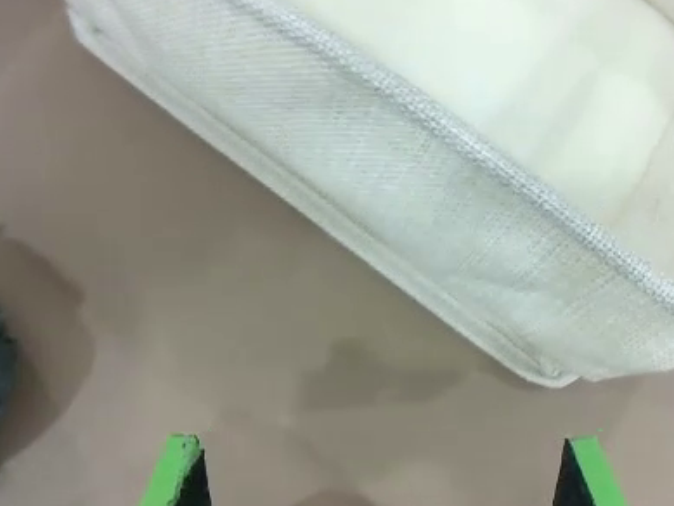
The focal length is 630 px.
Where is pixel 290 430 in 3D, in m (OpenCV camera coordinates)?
(-0.019, 0.070, 0.242)

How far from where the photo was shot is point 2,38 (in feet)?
0.83

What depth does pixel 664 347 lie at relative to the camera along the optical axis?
0.15m

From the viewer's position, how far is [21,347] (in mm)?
238

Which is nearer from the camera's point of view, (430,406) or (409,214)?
(409,214)

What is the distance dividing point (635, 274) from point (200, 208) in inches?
6.83

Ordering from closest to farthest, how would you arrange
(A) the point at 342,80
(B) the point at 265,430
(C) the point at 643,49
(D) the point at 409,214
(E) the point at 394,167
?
1. (A) the point at 342,80
2. (E) the point at 394,167
3. (D) the point at 409,214
4. (B) the point at 265,430
5. (C) the point at 643,49

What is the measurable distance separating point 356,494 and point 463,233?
5.01 inches

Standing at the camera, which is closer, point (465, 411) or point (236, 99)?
point (236, 99)

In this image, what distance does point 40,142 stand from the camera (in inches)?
9.81

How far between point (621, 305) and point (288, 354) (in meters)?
0.14

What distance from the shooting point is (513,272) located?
0.563 feet

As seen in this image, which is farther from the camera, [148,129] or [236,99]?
[148,129]

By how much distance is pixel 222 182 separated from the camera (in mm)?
253

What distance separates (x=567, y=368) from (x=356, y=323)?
0.277 feet

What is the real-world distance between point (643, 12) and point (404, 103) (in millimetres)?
223

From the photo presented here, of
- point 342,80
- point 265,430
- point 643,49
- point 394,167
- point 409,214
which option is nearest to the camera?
point 342,80

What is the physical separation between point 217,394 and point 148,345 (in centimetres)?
3.4

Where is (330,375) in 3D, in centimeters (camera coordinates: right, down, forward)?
(-0.3, 4.8, 24.6)

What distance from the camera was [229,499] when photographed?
23.7cm

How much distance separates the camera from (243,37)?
0.507 feet

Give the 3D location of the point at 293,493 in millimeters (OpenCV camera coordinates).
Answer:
(-19, 95, 239)

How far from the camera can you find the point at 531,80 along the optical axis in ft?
0.88
